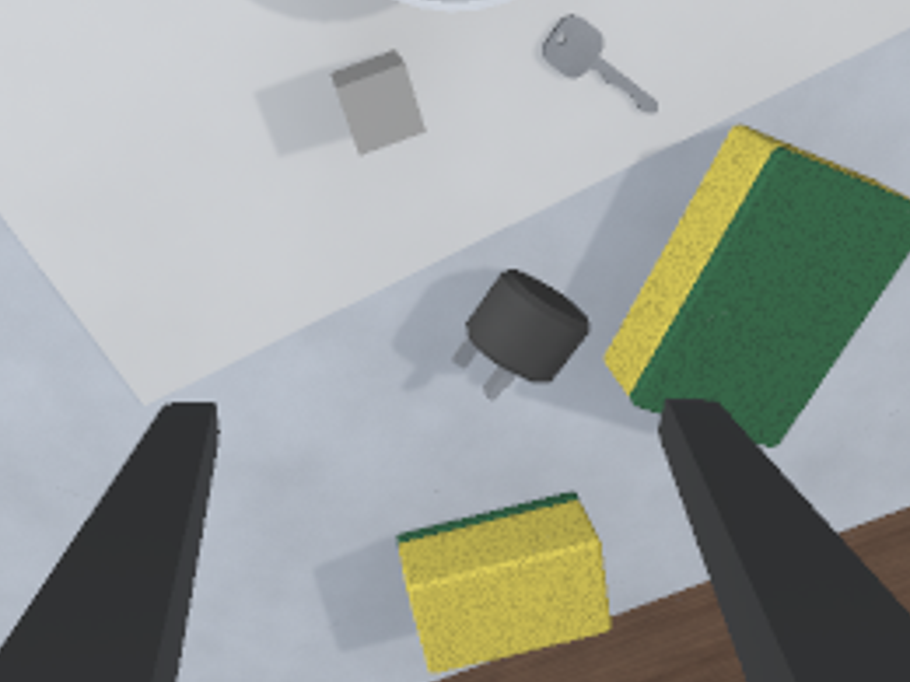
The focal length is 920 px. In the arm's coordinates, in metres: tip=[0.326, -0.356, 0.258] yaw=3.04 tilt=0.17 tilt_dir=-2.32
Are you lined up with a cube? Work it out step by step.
Cube: pixel (379, 103)
Going straight down, the gripper lands at: (325, 66)
Offset right in the picture ≈ 0.016 m
Offset up in the picture ≈ -0.008 m
Picture right, in the arm's axes = (cos(yaw), sin(yaw)) = (cos(3.04), sin(3.04)) = (-0.995, 0.101)
Picture up, in the arm's axes = (-sin(yaw), cos(yaw)) = (-0.101, -0.995)
Move = offset right × picture right + offset up × picture up = 0.016 × (-0.995, 0.101) + (-0.008) × (-0.101, -0.995) = (-0.015, 0.010) m
New position = tip + move = (0.326, -0.356) + (-0.015, 0.010) = (0.311, -0.346) m
Length of the move = √((-0.015)² + 0.010²) = 0.018 m
Lined up (within 0.02 m)? 0.018 < 0.02, so yes
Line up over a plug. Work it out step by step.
Plug: pixel (523, 330)
Going straight down, the gripper lands at: (325, 66)
Offset right in the picture ≈ 0.071 m
Offset up in the picture ≈ -0.096 m
Picture right, in the arm's axes = (cos(yaw), sin(yaw)) = (cos(3.04), sin(3.04)) = (-0.995, 0.101)
Picture up, in the arm's axes = (-sin(yaw), cos(yaw)) = (-0.101, -0.995)
Move = offset right × picture right + offset up × picture up = 0.071 × (-0.995, 0.101) + (-0.096) × (-0.101, -0.995) = (-0.061, 0.103) m
New position = tip + move = (0.326, -0.356) + (-0.061, 0.103) = (0.265, -0.253) m
Length of the move = √((-0.061)² + 0.103²) = 0.120 m
Lined up before moving (within 0.02 m)? 0.120 ≥ 0.02, so no
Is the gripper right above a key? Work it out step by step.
Key: pixel (589, 57)
Going straight down, the gripper lands at: (325, 66)
Offset right in the picture ≈ 0.097 m
Offset up in the picture ≈ 0.001 m
Picture right, in the arm's axes = (cos(yaw), sin(yaw)) = (cos(3.04), sin(3.04)) = (-0.995, 0.101)
Picture up, in the arm's axes = (-sin(yaw), cos(yaw)) = (-0.101, -0.995)
Move = offset right × picture right + offset up × picture up = 0.097 × (-0.995, 0.101) + 0.001 × (-0.101, -0.995) = (-0.097, 0.009) m
New position = tip + move = (0.326, -0.356) + (-0.097, 0.009) = (0.229, -0.347) m
Length of the move = √((-0.097)² + 0.009²) = 0.097 m
Lined up (within 0.02 m)? 0.097 ≥ 0.02, so no
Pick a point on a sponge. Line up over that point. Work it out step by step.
Sponge: pixel (764, 285)
Going straight down, the gripper lands at: (325, 66)
Offset right in the picture ≈ 0.165 m
Offset up in the picture ≈ -0.080 m
Picture right, in the arm's axes = (cos(yaw), sin(yaw)) = (cos(3.04), sin(3.04)) = (-0.995, 0.101)
Picture up, in the arm's axes = (-sin(yaw), cos(yaw)) = (-0.101, -0.995)
Move = offset right × picture right + offset up × picture up = 0.165 × (-0.995, 0.101) + (-0.080) × (-0.101, -0.995) = (-0.156, 0.096) m
New position = tip + move = (0.326, -0.356) + (-0.156, 0.096) = (0.170, -0.260) m
Length of the move = √((-0.156)² + 0.096²) = 0.183 m
Lined up before moving (within 0.02 m)? 0.183 ≥ 0.02, so no
